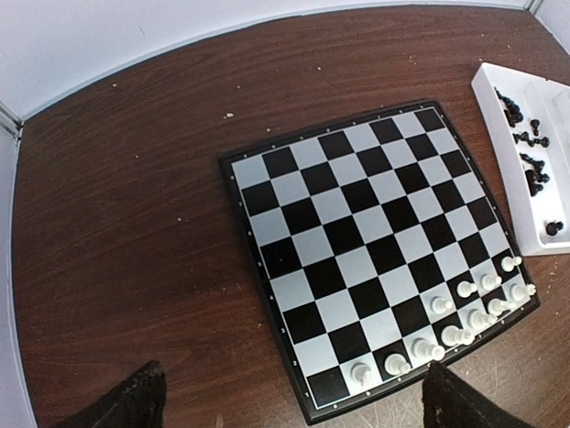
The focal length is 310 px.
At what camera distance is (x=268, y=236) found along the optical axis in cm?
29.4

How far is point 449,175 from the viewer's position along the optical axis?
1.010 feet

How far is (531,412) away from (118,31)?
0.76m

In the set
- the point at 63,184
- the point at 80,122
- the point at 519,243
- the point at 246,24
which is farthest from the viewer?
the point at 246,24

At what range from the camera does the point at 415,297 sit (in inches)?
10.46

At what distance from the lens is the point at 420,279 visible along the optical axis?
271 millimetres

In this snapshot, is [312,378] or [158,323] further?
[158,323]

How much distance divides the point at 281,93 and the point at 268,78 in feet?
0.11

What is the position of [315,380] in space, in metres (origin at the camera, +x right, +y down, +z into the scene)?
(0.027, 0.147, 0.245)

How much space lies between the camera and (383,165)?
1.031ft

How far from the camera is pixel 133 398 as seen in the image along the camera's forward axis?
0.07 meters

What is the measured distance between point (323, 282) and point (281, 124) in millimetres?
192

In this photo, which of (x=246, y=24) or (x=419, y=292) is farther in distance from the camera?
(x=246, y=24)

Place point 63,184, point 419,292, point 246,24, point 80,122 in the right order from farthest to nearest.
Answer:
point 246,24, point 80,122, point 63,184, point 419,292

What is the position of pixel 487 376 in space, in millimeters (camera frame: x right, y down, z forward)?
(214, 170, 245)

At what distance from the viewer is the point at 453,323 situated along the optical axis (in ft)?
0.83

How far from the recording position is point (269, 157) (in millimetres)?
324

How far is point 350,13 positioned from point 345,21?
0.095 feet

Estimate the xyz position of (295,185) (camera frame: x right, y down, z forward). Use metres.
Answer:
(0.011, -0.029, 0.311)

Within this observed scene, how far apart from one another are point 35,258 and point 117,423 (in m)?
0.38

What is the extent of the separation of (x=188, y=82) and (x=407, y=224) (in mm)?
339

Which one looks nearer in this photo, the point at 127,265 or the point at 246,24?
the point at 127,265

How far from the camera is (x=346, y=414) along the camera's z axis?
0.25 meters
